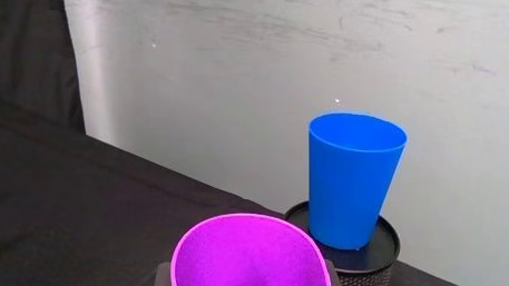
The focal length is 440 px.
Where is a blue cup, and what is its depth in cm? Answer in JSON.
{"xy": [365, 154], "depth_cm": 26.2}
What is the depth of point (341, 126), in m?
0.318
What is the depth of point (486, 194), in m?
0.651
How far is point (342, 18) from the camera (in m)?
0.686
